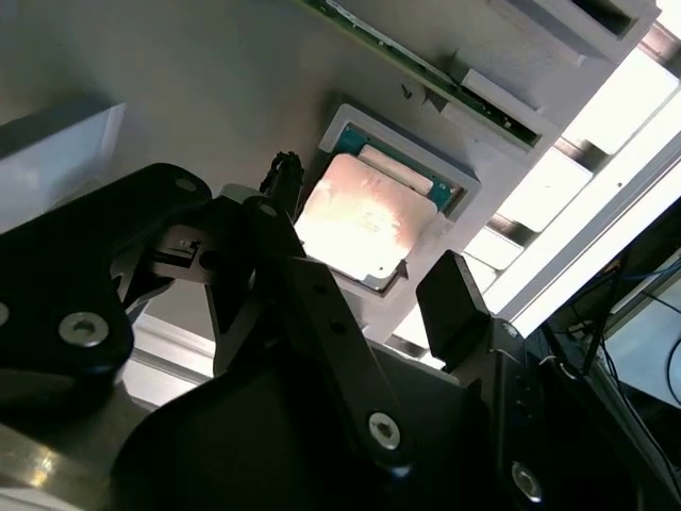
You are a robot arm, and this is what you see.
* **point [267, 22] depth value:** 135 mm
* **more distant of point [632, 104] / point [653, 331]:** point [653, 331]
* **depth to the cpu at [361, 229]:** 156 mm
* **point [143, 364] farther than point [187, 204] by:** 128 mm
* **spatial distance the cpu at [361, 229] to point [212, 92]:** 72 mm
